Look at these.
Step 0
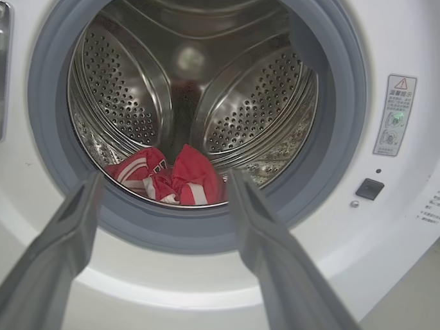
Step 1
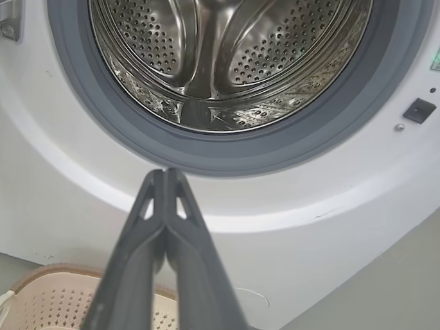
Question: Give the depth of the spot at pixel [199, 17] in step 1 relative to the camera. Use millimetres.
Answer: Around 629mm.

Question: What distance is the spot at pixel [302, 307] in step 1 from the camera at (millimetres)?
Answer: Estimated at 554mm.

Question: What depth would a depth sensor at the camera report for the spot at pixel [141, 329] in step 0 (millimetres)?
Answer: About 451mm.

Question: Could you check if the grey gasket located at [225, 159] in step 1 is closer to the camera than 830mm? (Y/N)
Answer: Y.

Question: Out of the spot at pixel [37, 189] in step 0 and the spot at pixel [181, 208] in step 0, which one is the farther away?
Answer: The spot at pixel [181, 208] in step 0 is the farther one.

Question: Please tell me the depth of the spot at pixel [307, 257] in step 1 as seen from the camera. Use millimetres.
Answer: It's about 462mm away.

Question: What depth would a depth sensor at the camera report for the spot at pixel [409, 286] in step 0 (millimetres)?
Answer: It's roughly 1139mm from the lens.

